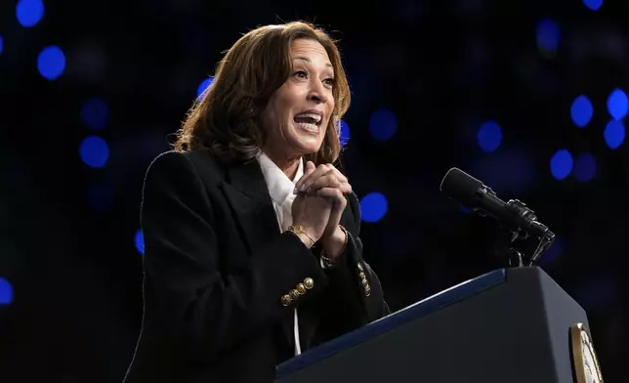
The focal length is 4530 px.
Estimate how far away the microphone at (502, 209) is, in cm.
558.0
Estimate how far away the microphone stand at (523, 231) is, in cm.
555.5
